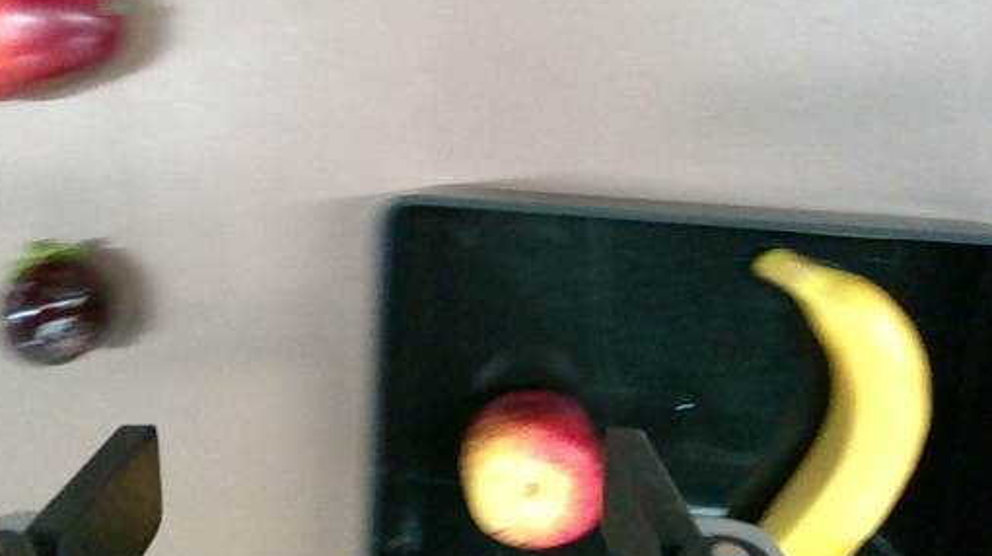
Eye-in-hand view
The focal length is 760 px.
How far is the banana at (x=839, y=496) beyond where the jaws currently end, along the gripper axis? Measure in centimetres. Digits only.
19.9
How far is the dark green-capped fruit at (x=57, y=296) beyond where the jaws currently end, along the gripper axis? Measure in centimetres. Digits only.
23.4
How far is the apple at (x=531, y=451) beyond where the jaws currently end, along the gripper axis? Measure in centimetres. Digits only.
19.3
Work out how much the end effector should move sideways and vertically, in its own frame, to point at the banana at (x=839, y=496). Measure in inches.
right: 8.5, then down: 4.4
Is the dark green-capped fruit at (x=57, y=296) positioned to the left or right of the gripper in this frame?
left
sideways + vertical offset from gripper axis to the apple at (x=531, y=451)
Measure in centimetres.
right: 6.0, then down: 8.5
